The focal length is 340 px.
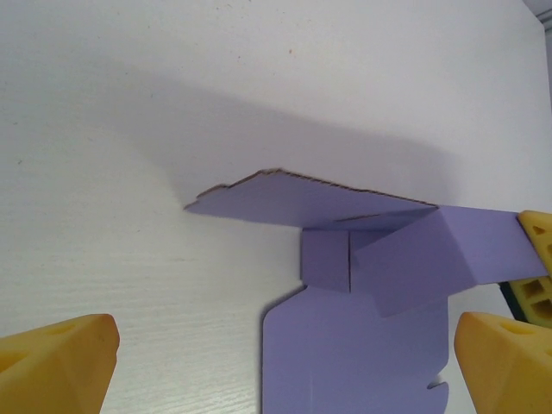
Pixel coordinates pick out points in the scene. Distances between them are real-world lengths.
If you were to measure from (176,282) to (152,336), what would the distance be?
1.17 inches

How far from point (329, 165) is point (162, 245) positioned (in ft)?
0.464

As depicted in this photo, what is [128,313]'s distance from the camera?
16.9 centimetres

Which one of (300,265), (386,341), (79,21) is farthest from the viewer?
(386,341)

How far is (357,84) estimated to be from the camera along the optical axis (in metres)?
0.293

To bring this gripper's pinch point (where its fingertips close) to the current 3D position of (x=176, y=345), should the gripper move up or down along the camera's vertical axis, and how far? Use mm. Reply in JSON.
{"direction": "down", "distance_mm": 40}

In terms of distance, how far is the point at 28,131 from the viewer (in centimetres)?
15.1

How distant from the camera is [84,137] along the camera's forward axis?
16.4 cm

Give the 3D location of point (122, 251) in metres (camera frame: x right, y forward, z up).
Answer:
(-0.076, 0.170, -0.022)

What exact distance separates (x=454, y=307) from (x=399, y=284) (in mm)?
242

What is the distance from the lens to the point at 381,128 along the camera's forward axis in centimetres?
30.8

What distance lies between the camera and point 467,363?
0.088 m

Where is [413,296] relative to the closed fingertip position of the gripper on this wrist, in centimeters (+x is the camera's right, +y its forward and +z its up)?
(6.3, 6.3, -0.7)

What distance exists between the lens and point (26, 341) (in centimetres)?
7.5

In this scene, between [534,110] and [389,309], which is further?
[534,110]

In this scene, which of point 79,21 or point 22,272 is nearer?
point 22,272

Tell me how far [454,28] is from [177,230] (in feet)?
1.430

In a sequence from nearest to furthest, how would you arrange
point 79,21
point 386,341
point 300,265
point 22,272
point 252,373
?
point 22,272 → point 79,21 → point 252,373 → point 300,265 → point 386,341

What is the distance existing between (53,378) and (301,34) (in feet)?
0.861

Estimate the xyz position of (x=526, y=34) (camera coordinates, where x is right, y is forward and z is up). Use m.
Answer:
(0.443, 0.587, 0.301)

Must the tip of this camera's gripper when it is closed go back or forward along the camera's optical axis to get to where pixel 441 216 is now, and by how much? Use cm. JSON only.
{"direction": "forward", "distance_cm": 5.4}

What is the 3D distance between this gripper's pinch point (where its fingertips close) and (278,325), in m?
0.133

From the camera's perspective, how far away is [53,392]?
70 mm

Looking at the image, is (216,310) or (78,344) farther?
(216,310)

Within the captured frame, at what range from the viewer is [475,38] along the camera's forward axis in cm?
45.6

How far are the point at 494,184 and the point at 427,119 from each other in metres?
0.168

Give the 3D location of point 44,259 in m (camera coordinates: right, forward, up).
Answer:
(-0.103, 0.150, -0.023)
